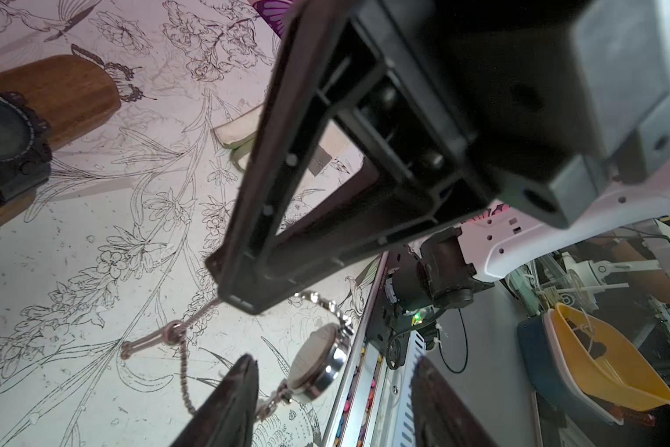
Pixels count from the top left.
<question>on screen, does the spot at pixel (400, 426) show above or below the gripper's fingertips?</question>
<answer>Below.</answer>
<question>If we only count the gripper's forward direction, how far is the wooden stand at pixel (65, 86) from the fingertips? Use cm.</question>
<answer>Approximately 16.5 centimetres.</answer>
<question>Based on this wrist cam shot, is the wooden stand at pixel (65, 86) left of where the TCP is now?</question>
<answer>Yes</answer>
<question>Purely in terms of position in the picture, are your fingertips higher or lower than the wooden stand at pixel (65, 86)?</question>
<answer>Lower.</answer>
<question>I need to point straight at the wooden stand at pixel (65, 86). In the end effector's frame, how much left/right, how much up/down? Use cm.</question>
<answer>19.6 centimetres to the left / 6.3 centimetres up.</answer>
